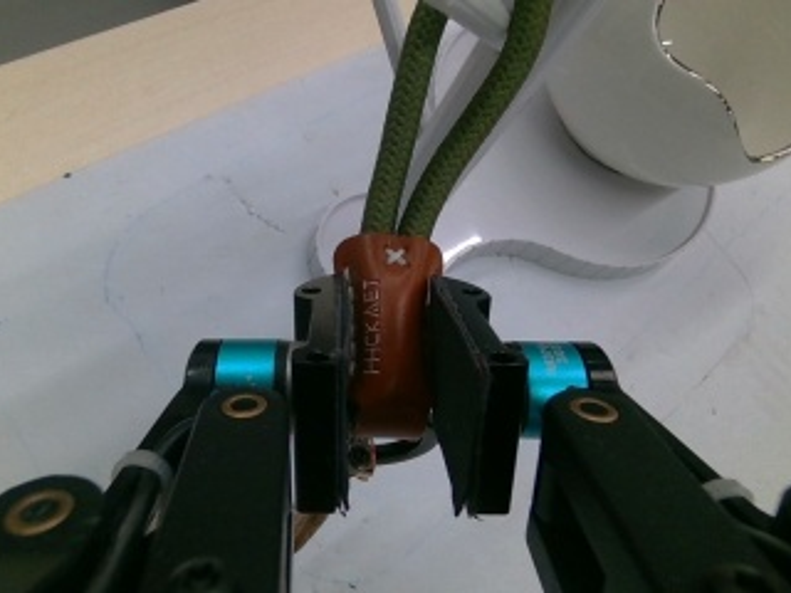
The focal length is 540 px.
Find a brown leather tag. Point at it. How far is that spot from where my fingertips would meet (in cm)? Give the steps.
Where the fingertips would meet: pixel (385, 326), depth ≈ 11.2 cm
Brown leather tag: pixel (389, 265), depth ≈ 10.3 cm
Forward = object depth − fingertip depth = 10.3 − 11.2 = -0.9 cm
Right of the fingertips ≈ 0.0 cm
Down from the fingertips ≈ -1.2 cm
Total distance = √(forward² + right² + down²) = √((-0.9)² + 0.0² + (-1.2)²) = 1.5 cm
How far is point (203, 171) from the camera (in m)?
0.244
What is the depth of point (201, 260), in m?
0.228
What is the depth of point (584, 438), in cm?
6.5
